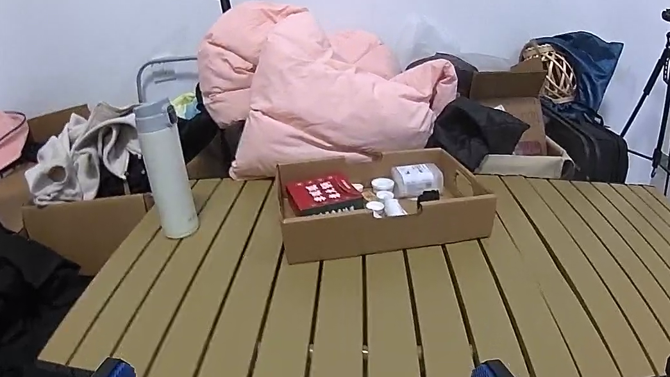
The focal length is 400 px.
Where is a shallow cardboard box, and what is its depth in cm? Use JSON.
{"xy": [463, 214], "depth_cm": 52.1}
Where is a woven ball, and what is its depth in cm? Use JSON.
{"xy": [559, 86], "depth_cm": 95.1}
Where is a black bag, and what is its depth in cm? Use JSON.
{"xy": [598, 150], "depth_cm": 68.0}
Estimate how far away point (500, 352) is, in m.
0.37
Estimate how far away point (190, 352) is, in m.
0.42
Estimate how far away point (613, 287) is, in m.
0.42
